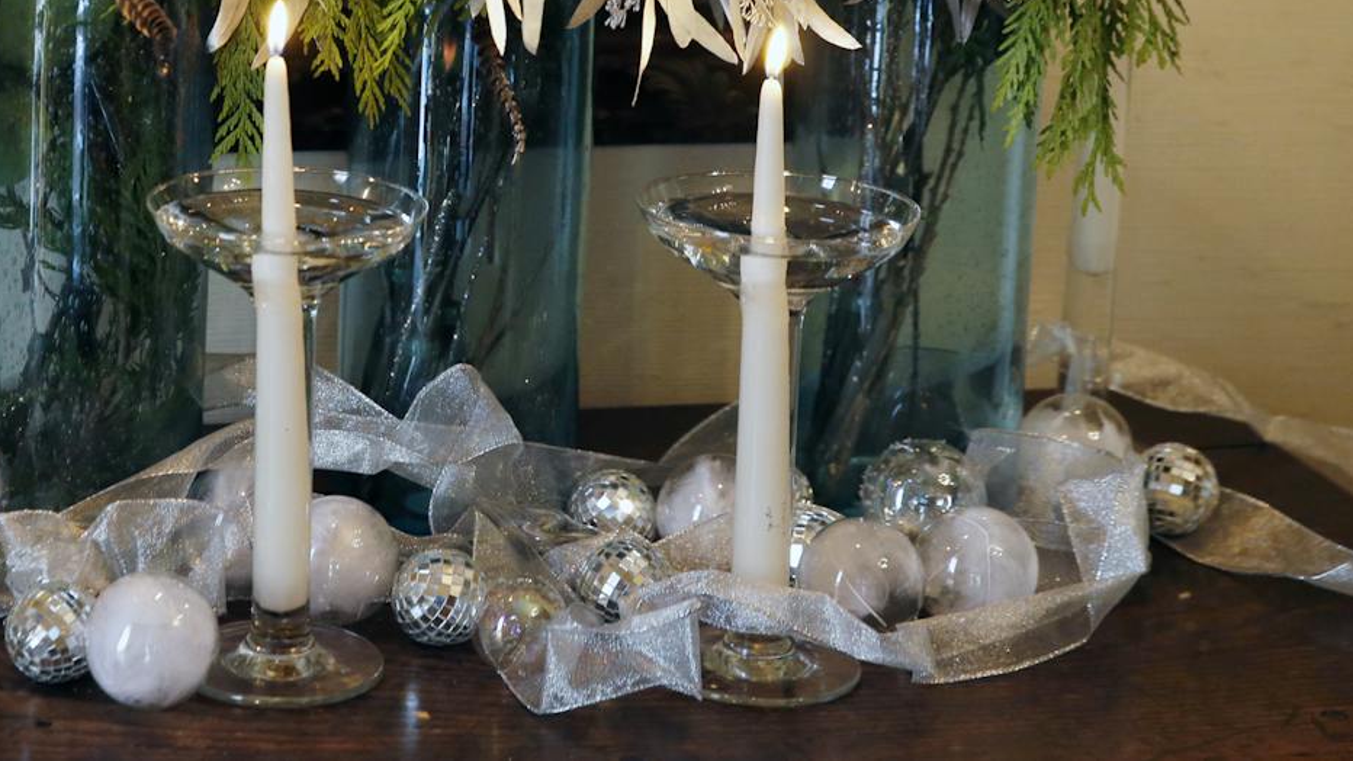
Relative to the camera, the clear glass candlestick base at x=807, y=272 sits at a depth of 4 ft.
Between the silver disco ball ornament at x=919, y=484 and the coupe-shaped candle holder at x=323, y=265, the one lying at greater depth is the silver disco ball ornament.
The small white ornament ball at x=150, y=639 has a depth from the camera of 4 ft.
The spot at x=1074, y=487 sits 5 ft from the camera.
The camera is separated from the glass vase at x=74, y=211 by 5 ft.
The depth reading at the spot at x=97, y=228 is 5 ft.
